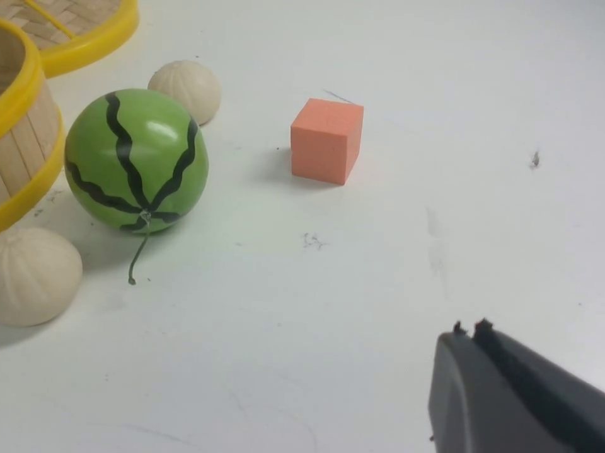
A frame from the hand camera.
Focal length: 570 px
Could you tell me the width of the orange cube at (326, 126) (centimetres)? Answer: I'd put it at 4.4 centimetres.
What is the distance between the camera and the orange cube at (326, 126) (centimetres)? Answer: Looks like 32.4 centimetres.
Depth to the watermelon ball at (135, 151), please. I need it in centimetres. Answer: That's 27.1 centimetres.
